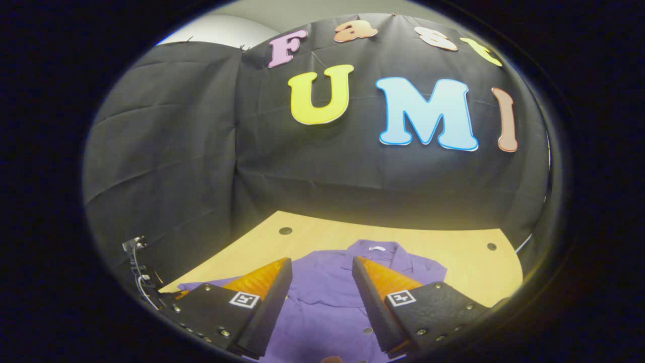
<question>Depth reading at the spot at (253, 88)?</question>
<answer>69.0 cm</answer>
<question>Which of the two, the spot at (454, 153) or the spot at (382, 229), is further from the camera?</question>
<answer>the spot at (382, 229)</answer>
<question>Give me the difference in range between the spot at (331, 220) and the spot at (279, 236), the first being farther.</question>
<answer>13.4 cm</answer>
<question>Which lies at the greater depth: the spot at (338, 291) or the spot at (226, 237)?</question>
<answer>the spot at (226, 237)</answer>
